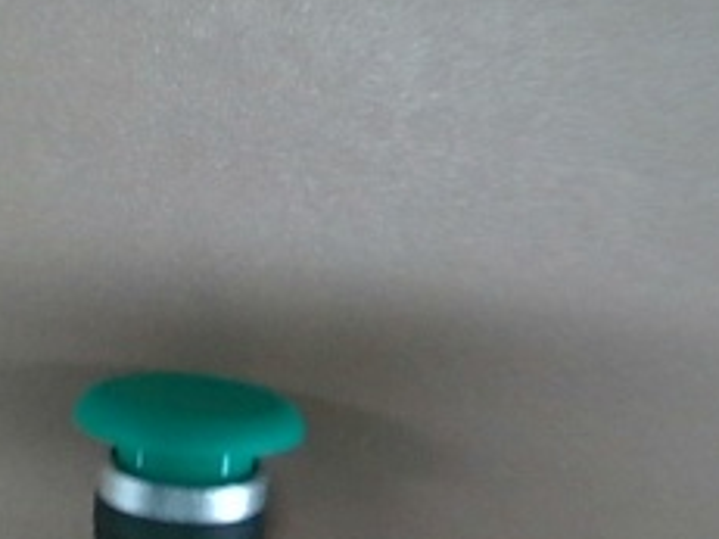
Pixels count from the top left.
[request] How far is the small green-capped push button at (178, 428) from where the picture was taken?
Options: 10.1 cm | 19.8 cm
[reply] 19.8 cm
[request] What would the small green-capped push button at (178, 428) measure tip to tip?
Options: 32.7 cm | 15.8 cm | 7.7 cm | 3.7 cm
[reply] 3.7 cm
